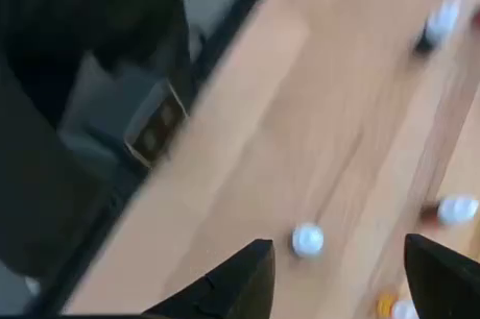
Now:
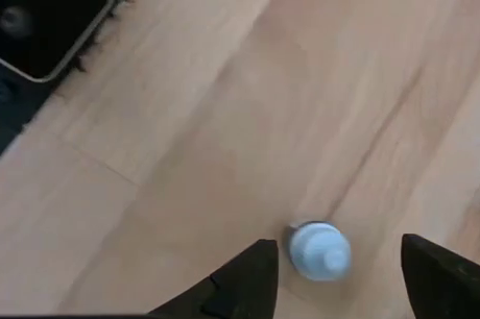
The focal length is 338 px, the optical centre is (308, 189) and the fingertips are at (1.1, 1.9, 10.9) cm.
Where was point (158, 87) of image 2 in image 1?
[210, 159]
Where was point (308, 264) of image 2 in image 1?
[303, 250]
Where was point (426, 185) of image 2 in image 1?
[372, 201]
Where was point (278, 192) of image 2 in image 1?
[282, 212]
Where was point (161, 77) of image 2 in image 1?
[211, 153]
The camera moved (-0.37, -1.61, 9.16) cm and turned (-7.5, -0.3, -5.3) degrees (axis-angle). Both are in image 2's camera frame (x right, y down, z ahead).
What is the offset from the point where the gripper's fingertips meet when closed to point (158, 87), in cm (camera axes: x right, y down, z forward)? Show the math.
In image 1: (210, 159)
Lens distortion: small
With the camera's turn undone = (210, 159) rotated by (7.5, 0.3, 5.3) degrees = (215, 105)
Shift in x = 215 - 158 = 57 px
Pixels from centre = 215 - 308 = -93 px
Depth = (focal length * move right - pixels from centre * move ahead) / shift = (338 * (-0.37) - (-93) * 9.16) / 57 = (-125.06 - (-851.88)) / 57 = 726.82 / 57 = 12.8 cm
Right of the camera = (x - centre x) * depth / focal length = (158 - 308) * 12.8 / 338 = -5.7 cm
Down from the camera = (y - centre y) * depth / focal length = (87 - 189) * 12.8 / 338 = -3.9 cm
From the fingertips = (right, down, depth) - fingertips = (-5.7, -3.9, 12.8) - (1.1, 1.9, 10.9) = (-6.8, -5.8, 1.9) cm
If I closed now, would that point be between the fingertips? no
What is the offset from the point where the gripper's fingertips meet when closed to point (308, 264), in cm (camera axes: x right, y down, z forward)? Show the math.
In image 1: (303, 250)
Lens distortion: small
With the camera's turn undone = (303, 250) rotated by (7.5, 0.3, 5.3) degrees = (301, 205)
Shift in y = 205 - 264 = -59 px
Pixels from centre = 205 - 189 = 16 px
Depth = (focal length * move down - pixels from centre * move ahead) / shift = (338 * (-1.61) - 16 * 9.16) / (-59) = (-544.18 - 146.56) / (-59) = -690.74 / (-59) = 11.7 cm
Right of the camera = (x - centre x) * depth / focal length = (308 - 308) * 11.7 / 338 = 0.0 cm
Down from the camera = (y - centre y) * depth / focal length = (264 - 189) * 11.7 / 338 = 2.6 cm
From the fingertips = (right, down, depth) - fingertips = (0.0, 2.6, 11.7) - (1.1, 1.9, 10.9) = (-1.1, 0.7, 0.8) cm
If I closed now, would that point be between the fingertips? yes
